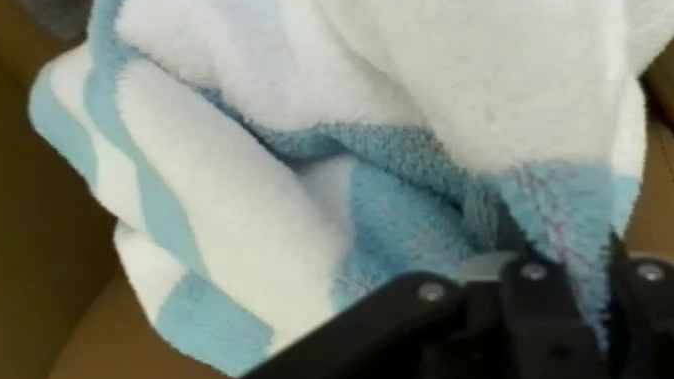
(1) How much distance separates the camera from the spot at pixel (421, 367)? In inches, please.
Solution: 4.7 in
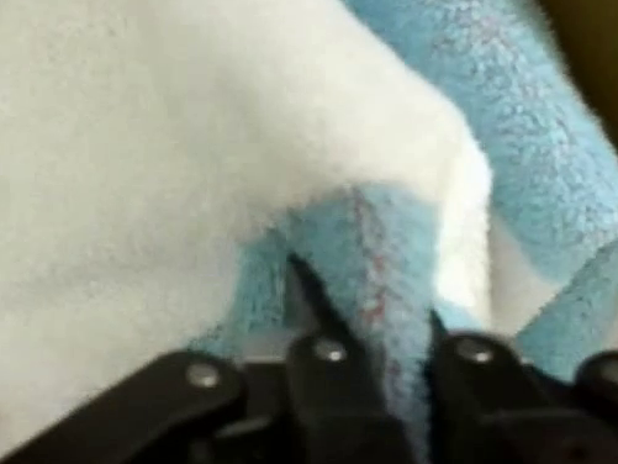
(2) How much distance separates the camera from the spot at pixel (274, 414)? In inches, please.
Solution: 4.2 in
